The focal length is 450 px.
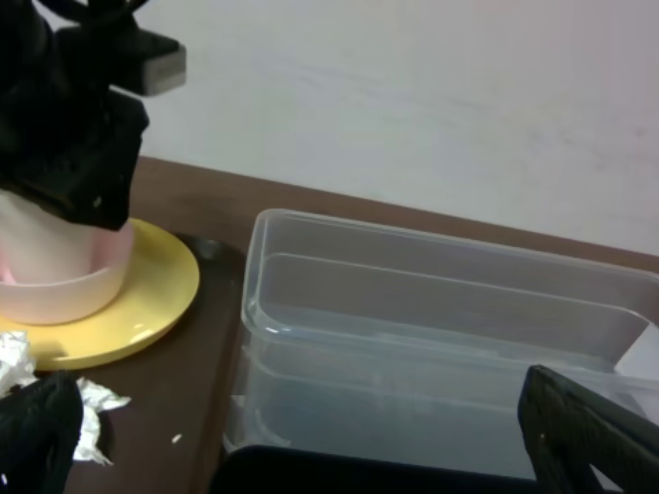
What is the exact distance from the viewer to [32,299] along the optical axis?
0.274 metres

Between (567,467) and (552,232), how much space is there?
0.614 metres

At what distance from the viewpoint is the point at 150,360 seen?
11.67 inches

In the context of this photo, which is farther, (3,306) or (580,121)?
(580,121)

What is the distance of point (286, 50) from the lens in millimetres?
517

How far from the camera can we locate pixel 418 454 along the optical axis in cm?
28.0

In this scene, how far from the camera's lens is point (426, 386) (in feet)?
0.795

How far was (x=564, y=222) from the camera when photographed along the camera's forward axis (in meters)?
0.630

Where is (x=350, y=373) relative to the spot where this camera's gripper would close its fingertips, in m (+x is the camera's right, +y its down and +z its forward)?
(0.019, 0.032, 0.139)

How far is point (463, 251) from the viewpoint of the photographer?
0.339 m

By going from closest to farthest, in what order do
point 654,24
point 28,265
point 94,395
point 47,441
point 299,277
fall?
point 47,441 < point 94,395 < point 28,265 < point 299,277 < point 654,24

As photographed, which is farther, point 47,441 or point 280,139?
point 280,139

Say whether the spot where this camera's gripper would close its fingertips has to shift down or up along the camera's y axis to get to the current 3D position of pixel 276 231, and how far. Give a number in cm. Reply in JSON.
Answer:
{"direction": "up", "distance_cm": 4.5}

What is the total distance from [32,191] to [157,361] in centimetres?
14.7

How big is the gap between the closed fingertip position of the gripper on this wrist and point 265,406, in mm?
179

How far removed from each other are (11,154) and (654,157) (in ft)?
2.219

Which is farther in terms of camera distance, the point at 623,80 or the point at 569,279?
the point at 623,80

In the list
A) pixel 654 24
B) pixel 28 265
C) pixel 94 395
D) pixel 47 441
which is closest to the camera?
pixel 47 441

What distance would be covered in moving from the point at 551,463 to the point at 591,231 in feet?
2.082

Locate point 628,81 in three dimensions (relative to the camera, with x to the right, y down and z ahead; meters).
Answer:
(0.341, -0.190, 0.538)

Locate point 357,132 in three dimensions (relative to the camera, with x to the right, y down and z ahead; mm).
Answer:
(34, -145, 568)

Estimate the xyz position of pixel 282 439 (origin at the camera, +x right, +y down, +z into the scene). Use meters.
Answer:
(-0.029, 0.115, 0.265)

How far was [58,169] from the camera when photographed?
0.644ft

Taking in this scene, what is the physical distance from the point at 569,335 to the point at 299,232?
0.256m

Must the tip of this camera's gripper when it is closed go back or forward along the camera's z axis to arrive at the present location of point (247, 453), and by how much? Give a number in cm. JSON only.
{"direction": "forward", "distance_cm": 12.6}

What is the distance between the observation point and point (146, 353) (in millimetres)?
300

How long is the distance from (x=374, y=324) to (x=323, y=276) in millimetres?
68
